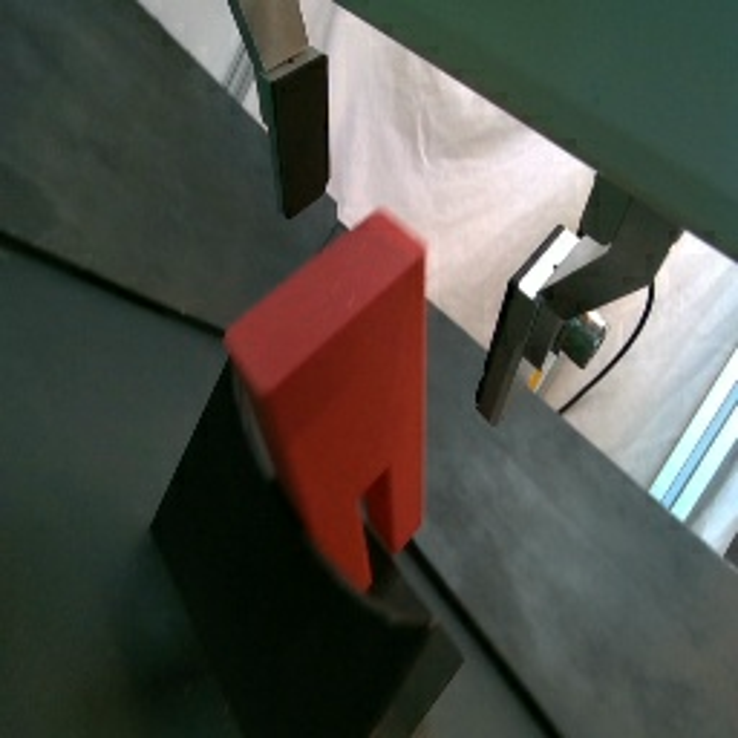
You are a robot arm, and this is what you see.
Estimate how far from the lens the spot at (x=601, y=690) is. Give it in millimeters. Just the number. 320
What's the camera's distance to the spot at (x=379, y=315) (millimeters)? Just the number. 141
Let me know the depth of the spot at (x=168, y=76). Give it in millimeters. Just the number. 426
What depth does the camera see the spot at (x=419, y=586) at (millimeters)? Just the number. 351
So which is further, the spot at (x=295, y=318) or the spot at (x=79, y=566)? spot at (x=79, y=566)
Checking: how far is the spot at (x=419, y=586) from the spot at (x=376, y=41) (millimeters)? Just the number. 754
